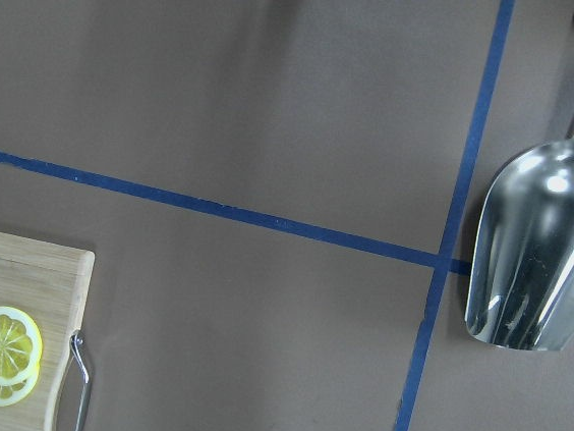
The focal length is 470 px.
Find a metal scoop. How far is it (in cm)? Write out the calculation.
Pixel: (524, 249)
Edge pixels: (519, 153), (519, 348)
Size in the image = 348 - 153 = 195 px
Real size ≈ 13.6 cm
Depth = focal length · real size / size in the image = 470 · 13.6 / 195 = 32.8 cm
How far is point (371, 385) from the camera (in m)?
0.352
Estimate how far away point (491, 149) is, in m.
0.347
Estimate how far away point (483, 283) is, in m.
0.332
